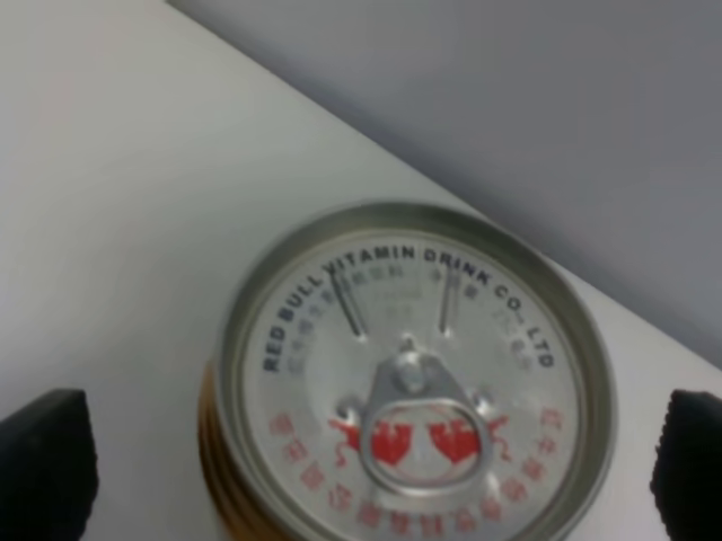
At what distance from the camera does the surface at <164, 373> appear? 7.5 inches.
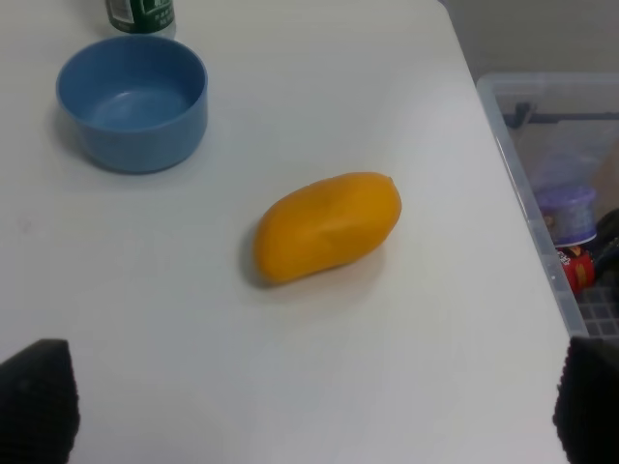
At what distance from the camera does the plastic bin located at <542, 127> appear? 24.5 inches.
